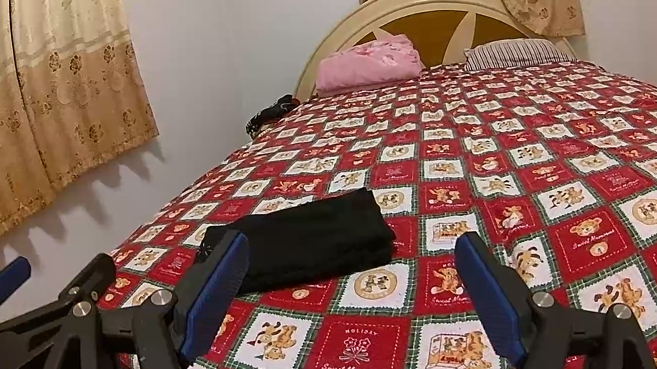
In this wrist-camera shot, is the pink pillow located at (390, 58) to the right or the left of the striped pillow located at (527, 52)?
left
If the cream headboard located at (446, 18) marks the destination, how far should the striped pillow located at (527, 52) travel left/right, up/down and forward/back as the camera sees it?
left: 353 millimeters, then up: 289 millimeters, then forward: 318 millimeters
